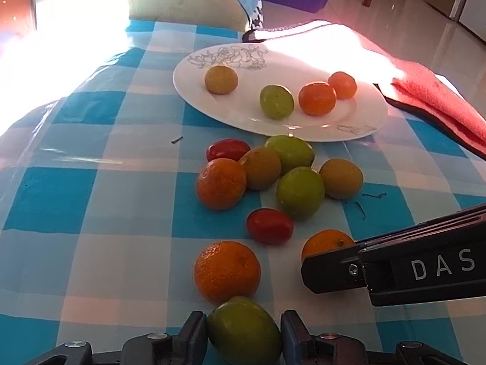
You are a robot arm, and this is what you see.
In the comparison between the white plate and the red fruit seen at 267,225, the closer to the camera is the red fruit.
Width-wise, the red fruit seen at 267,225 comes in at 28 mm.
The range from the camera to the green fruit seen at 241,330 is 141 mm.
